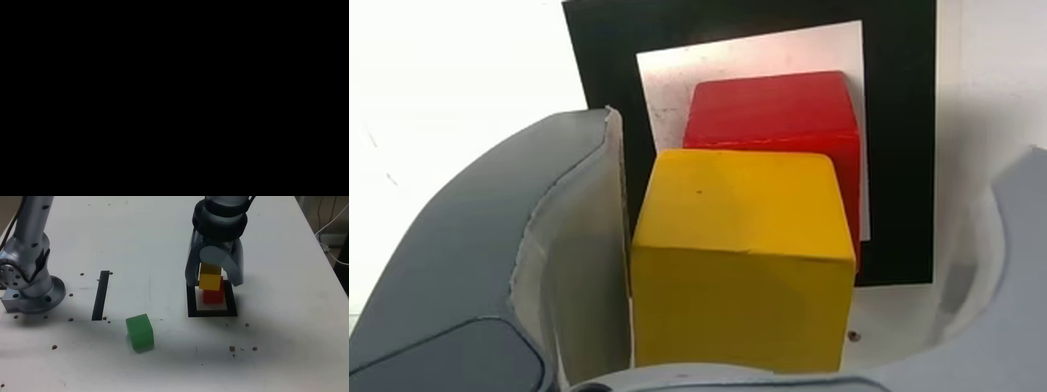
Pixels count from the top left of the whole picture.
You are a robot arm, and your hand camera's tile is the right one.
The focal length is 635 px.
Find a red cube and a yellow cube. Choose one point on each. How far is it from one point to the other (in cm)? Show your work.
Red cube: pixel (774, 112), depth: about 15.6 cm
Yellow cube: pixel (740, 255), depth: about 11.8 cm
Gap in the image plane: about 3.4 cm
Depth gap = 15.6 - 11.8 = 3.8 cm
Distance = sqrt(gap in the image plane^2 + depth gap^2) = sqrt(3.4^2 + 3.8^2) = 5.1 cm
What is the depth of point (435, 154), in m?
0.21
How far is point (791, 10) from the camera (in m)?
0.17
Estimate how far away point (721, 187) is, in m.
0.14
